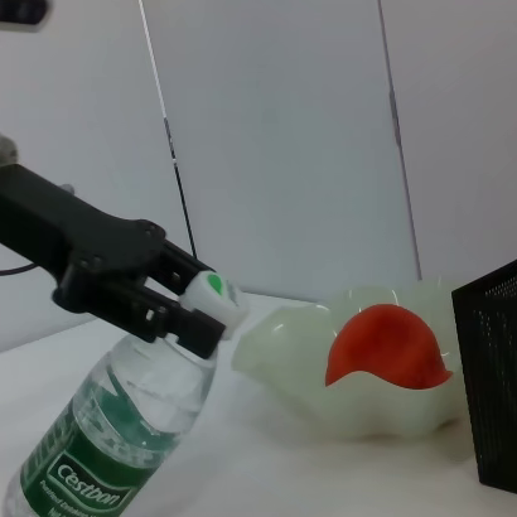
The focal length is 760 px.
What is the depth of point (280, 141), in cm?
82.7
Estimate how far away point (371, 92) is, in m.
0.700
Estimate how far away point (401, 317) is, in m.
0.519
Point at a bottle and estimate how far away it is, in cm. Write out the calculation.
Position in the image: (138, 401)
Opposite edges: (63, 411), (150, 475)
Span in the image = sqrt((150 - 63)**2 + (475 - 411)**2) = 108 px
True span ~ 5.4 cm
Distance = focal length * true span / span in the image = 760 * 5.4 / 108 = 38.0 cm
